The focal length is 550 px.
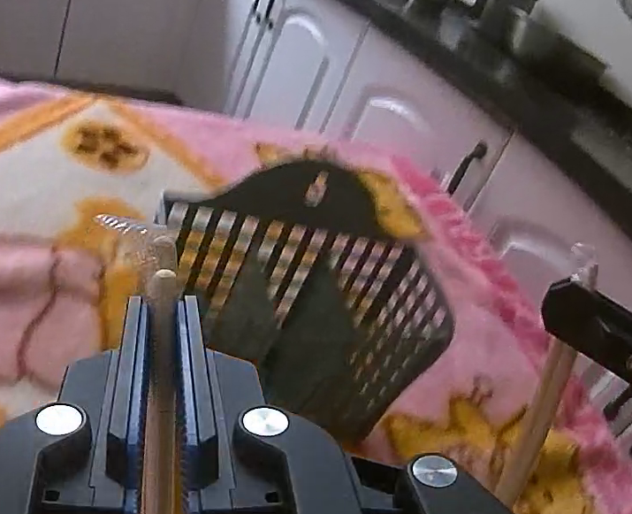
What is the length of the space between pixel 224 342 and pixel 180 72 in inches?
64.01

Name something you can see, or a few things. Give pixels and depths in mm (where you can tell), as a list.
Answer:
- wooden chopstick [156, 507]: 108 mm
- black slotted utensil basket [301, 318]
- dark counter [478, 65]: 762 mm

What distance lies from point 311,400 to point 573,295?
0.198 metres

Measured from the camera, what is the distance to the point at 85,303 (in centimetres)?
35.7

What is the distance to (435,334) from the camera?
0.322 metres

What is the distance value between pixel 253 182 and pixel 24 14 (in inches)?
58.24

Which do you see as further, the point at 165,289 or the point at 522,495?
the point at 522,495

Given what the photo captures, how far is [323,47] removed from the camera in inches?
42.87

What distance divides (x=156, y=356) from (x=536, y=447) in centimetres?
15.5

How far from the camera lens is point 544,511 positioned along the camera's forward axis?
0.394 metres

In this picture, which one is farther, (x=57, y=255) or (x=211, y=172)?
(x=211, y=172)

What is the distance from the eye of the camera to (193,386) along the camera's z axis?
9.0cm

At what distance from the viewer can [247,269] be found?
1.013 feet

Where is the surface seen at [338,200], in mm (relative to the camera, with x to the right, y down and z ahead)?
(14, -33, 327)

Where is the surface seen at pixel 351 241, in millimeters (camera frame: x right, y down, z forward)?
(23, -10, 348)

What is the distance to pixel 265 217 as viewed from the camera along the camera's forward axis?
31.7 cm

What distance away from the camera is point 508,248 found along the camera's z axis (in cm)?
73.5

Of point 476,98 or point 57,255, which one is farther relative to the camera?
point 476,98
